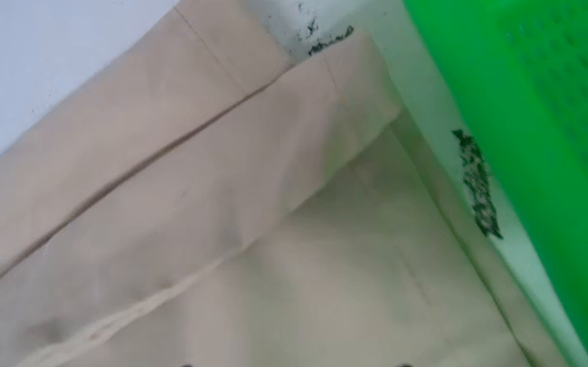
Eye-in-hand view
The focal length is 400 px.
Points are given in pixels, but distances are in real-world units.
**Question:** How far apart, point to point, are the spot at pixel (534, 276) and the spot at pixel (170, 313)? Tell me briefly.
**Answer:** They're about 0.160m apart.

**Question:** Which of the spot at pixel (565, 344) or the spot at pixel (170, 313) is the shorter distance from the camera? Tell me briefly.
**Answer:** The closer one is the spot at pixel (565, 344).

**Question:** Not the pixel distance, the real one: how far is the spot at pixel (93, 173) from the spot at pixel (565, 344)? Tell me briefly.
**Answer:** Estimated: 0.229m.

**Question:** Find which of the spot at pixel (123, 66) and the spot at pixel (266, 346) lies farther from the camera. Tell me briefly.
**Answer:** The spot at pixel (123, 66) is further away.

